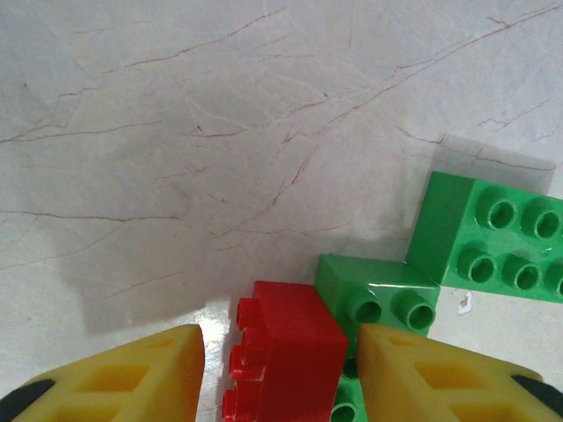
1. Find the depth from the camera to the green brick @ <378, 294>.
9.6 centimeters
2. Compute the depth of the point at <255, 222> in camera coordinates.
10.3 centimeters
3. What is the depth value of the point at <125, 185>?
9.4 centimeters
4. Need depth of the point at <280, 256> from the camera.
10.7 centimeters
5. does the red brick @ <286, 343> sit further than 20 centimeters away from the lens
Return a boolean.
False
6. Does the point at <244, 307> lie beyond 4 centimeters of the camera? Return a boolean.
True
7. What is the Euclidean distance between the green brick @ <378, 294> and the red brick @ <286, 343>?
3.2 centimeters
